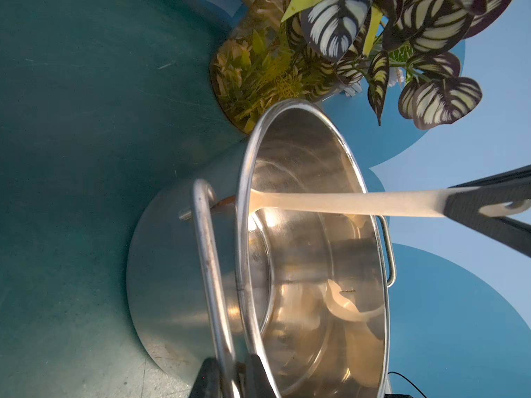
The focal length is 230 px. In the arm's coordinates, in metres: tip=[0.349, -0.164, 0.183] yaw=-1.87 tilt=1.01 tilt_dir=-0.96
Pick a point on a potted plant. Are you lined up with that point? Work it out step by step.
Potted plant: at (334, 42)
Spot straight below the gripper: (233, 351)
Offset right in the image ≈ 0.096 m
Offset up in the image ≈ 0.211 m
Image right, in the arm's axes = (cos(yaw), sin(yaw)) = (cos(-1.87), sin(-1.87)) = (-0.295, -0.956)
Image up, in the arm's axes = (-sin(yaw), cos(yaw)) = (0.956, -0.295)
Move = offset right × image right + offset up × image up = 0.096 × (-0.295, -0.956) + 0.211 × (0.956, -0.295) = (0.173, -0.154) m
Goal = tip + move = (0.349, -0.164) + (0.173, -0.154) = (0.522, -0.318) m
Distance to move = √(0.173² + (-0.154)²) = 0.232 m
Lined up (within 0.02 m)? 0.232 ≥ 0.02, so no
